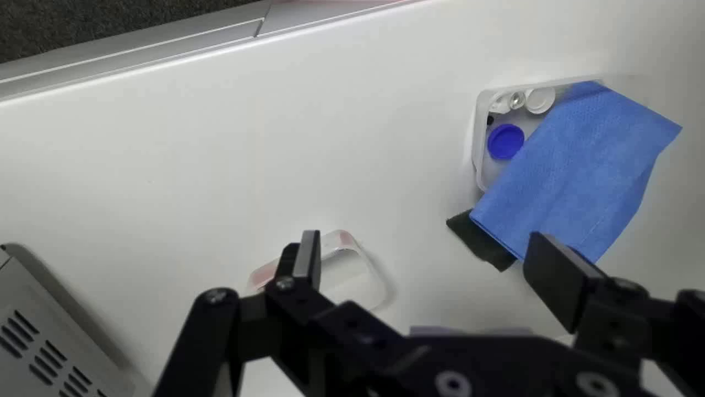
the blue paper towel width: 0.132 meters
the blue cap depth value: 0.433 meters
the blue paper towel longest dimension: 0.192 meters
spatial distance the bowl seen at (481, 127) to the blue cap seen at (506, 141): 0.036 meters
